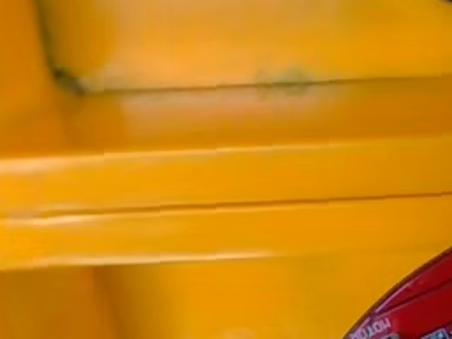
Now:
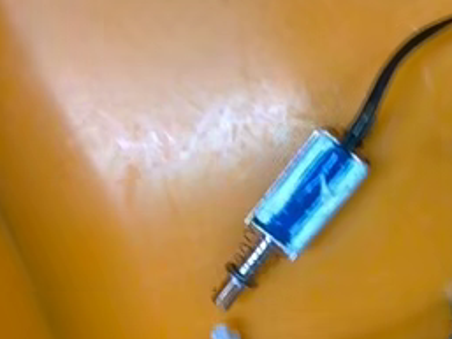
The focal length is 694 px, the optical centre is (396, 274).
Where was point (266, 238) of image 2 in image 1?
out of view
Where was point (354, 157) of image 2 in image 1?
out of view
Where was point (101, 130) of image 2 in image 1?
out of view
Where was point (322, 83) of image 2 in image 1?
out of view
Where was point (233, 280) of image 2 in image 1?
out of view
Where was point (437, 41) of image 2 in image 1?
out of view
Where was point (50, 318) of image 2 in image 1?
out of view
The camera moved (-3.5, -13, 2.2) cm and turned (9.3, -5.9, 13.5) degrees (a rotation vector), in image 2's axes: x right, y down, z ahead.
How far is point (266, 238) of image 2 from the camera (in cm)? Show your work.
Match in image 1: out of view, so can't triangulate
Depth ≈ 17.2 cm
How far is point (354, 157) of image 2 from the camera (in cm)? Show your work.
Match in image 1: out of view, so can't triangulate
Depth ≈ 16.6 cm
